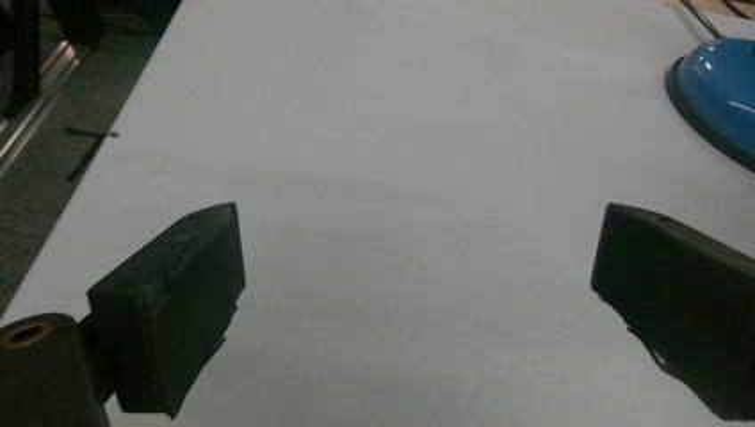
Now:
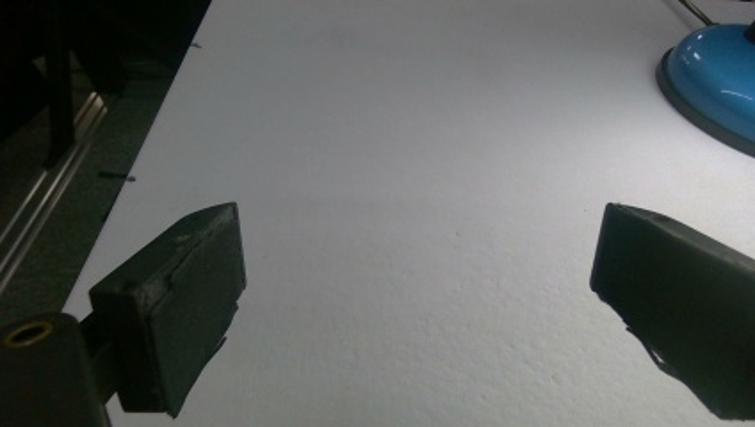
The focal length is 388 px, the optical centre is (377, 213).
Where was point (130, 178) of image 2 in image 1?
[112, 134]
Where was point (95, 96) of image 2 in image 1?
[66, 46]
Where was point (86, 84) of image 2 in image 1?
[56, 31]
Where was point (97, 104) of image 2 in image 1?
[67, 54]
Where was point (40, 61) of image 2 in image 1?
[6, 2]
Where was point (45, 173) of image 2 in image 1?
[5, 123]
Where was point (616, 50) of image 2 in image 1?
[628, 53]
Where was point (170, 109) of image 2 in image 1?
[162, 63]
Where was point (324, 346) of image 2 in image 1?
[326, 335]
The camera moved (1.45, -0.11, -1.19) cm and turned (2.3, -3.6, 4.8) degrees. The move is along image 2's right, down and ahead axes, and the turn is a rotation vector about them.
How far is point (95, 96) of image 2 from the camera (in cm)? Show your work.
In image 1: (66, 46)
Lens distortion: small
Without the rotation = (66, 46) rotated by (-2.3, 3.6, -4.8) degrees = (97, 95)
Disparity in x = 97 - 95 = 2 px, too small to triangulate
Depth by eye ~ 123.8 cm
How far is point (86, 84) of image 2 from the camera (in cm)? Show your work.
In image 1: (56, 31)
Lens distortion: small
Without the rotation = (56, 31) rotated by (-2.3, 3.6, -4.8) degrees = (87, 82)
Disparity in y = 82 - 84 = -2 px, too small to triangulate
Depth by eye ~ 124.9 cm
